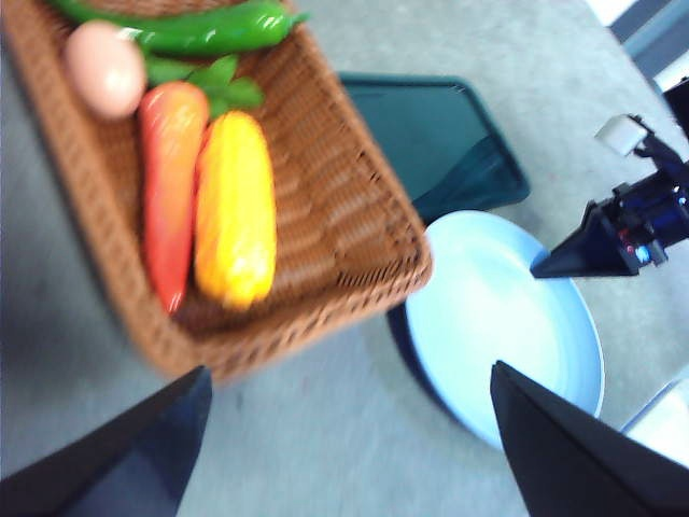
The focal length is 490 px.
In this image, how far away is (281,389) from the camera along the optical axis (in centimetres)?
30.7

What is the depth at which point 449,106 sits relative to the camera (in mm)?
547

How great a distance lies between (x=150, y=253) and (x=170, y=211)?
29 millimetres

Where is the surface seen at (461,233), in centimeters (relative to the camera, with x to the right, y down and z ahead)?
(9.7, -2.3, 43.6)

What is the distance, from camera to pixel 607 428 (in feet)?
0.286

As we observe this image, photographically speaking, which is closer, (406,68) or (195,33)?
(195,33)

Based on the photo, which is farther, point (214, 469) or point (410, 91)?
point (410, 91)

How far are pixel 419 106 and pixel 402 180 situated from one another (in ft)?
0.382

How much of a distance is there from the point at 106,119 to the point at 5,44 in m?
0.095

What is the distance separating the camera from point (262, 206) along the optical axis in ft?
0.952

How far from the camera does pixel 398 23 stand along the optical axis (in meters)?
0.580

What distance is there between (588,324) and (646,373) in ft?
0.380

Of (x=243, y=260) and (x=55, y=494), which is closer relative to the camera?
(x=55, y=494)

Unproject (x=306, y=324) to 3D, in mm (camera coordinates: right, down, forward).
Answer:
(-25, 35, 261)

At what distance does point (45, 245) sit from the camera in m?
0.279

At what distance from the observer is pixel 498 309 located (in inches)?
17.03

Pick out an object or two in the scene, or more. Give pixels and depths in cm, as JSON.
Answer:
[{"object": "green pepper", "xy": [204, 27], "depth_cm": 35.1}, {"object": "black tray", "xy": [431, 135], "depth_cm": 50.5}, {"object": "corn", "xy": [235, 210], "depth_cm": 27.9}, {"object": "orange-red vegetable", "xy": [170, 177], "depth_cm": 28.9}]

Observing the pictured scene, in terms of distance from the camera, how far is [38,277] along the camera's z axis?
26.9 centimetres
